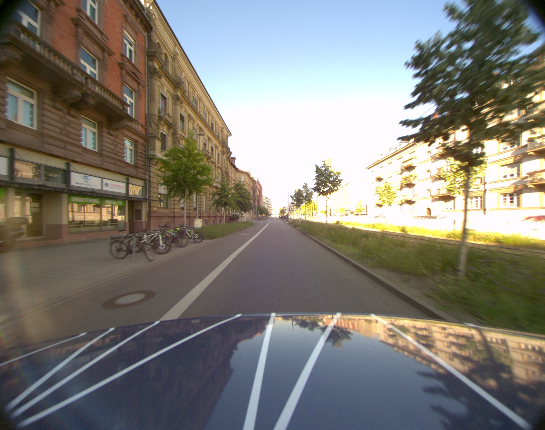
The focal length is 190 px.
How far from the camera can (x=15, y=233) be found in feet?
23.1

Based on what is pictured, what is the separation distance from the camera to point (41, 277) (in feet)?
16.8

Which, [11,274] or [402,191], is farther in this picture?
[402,191]

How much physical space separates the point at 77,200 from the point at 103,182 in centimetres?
185

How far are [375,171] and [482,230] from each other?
134ft

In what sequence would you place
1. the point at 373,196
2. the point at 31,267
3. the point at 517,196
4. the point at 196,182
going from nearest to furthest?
the point at 31,267, the point at 196,182, the point at 517,196, the point at 373,196

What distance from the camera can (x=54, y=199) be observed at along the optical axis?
31.7ft

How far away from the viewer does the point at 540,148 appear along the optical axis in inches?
694

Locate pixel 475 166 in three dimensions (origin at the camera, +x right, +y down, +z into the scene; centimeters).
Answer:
(366, -87, 346)

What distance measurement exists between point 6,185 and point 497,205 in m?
38.0

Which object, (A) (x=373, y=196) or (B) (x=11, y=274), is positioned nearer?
(B) (x=11, y=274)

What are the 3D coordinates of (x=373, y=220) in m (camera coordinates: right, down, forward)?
(14.73, 0.82, 27.96)

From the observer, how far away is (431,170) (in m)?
31.3

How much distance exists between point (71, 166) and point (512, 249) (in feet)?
74.3

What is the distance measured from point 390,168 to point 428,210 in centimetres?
1477

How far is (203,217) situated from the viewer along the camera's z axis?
2777 cm

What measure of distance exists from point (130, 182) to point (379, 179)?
165 ft

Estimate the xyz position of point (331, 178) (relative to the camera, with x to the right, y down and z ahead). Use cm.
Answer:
(390, -243, 1283)

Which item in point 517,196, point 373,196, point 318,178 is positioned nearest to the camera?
point 318,178

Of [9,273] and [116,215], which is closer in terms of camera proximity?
[9,273]

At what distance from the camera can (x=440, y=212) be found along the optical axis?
96.6 feet

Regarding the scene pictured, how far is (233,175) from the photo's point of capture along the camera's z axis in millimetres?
44886

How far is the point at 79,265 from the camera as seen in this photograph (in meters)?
6.22
